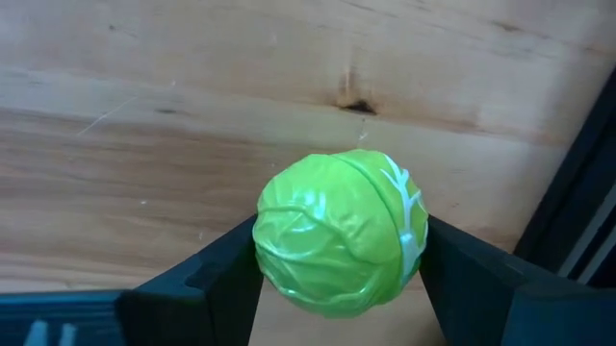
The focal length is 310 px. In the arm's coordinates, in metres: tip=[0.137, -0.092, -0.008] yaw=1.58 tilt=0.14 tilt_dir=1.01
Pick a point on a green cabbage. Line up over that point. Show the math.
Green cabbage: at (336, 234)
Spot straight below the gripper: (342, 227)
Offset right in the picture ≈ -0.009 m
Offset up in the picture ≈ 0.018 m (measured parallel to the ground, though from here the point appears below the landing spot)
Picture right, in the arm's axes = (cos(yaw), sin(yaw)) = (cos(1.58), sin(1.58)) = (-0.009, 1.000)
Picture up, in the arm's axes = (-sin(yaw), cos(yaw)) = (-1.000, -0.009)
Move = offset right × picture right + offset up × picture up = -0.009 × (-0.009, 1.000) + 0.018 × (-1.000, -0.009) = (-0.018, -0.009) m
Target = tip + move = (0.137, -0.092) + (-0.018, -0.009) = (0.119, -0.101) m
Length of the move = √((-0.018)² + (-0.009)²) = 0.02012 m
Lined up before moving (within 0.02 m)? 0.02012 ≥ 0.02, so no
